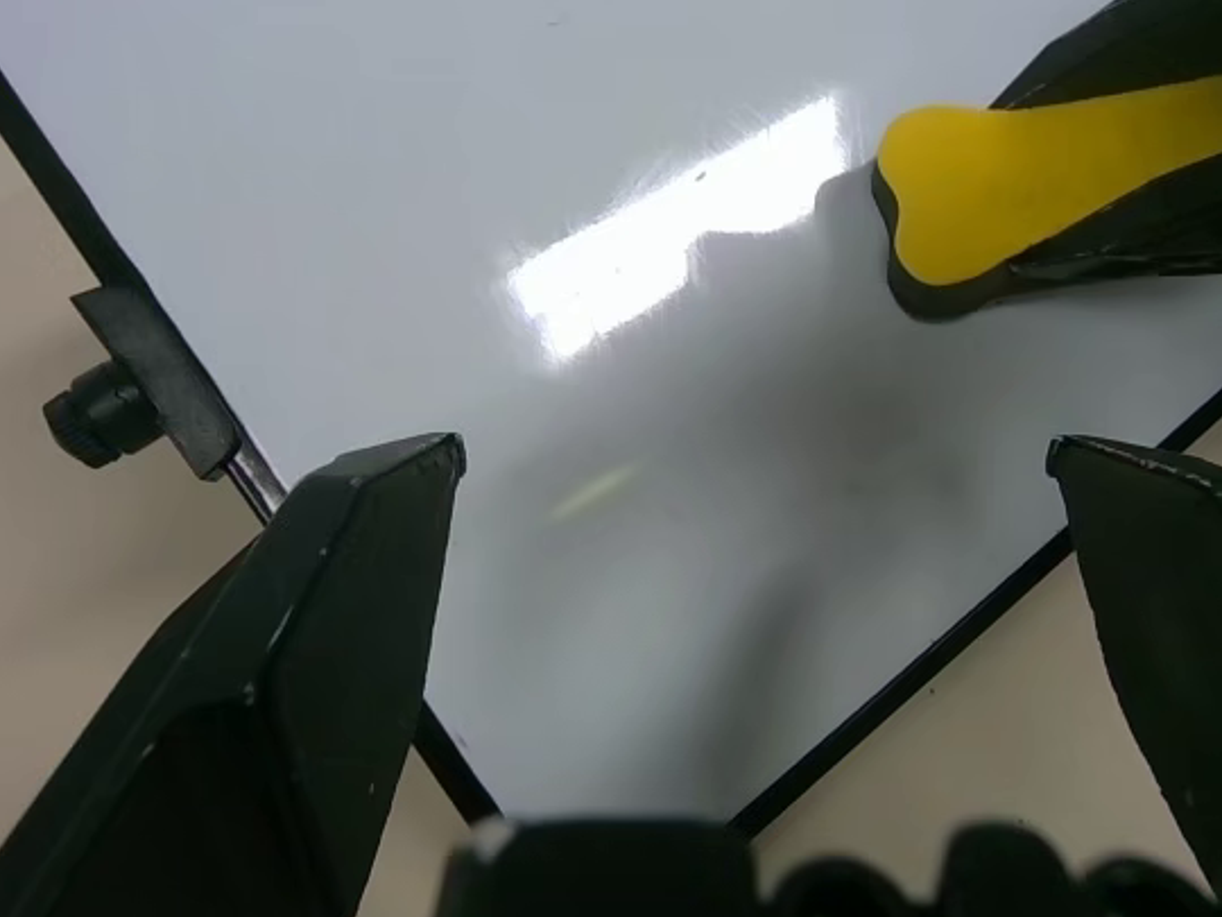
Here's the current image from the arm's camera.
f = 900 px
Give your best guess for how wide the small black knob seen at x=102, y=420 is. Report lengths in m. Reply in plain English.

The width of the small black knob seen at x=102, y=420 is 0.012 metres.

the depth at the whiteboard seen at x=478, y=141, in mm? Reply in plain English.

From the viewpoint of this photo, the whiteboard seen at x=478, y=141 is 142 millimetres away.

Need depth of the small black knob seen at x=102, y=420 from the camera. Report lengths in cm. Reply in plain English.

Looking through the camera, the small black knob seen at x=102, y=420 is about 11.6 centimetres away.

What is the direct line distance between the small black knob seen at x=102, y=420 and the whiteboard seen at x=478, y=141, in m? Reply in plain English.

A string stretched from the small black knob seen at x=102, y=420 to the whiteboard seen at x=478, y=141 would measure 0.067 metres.

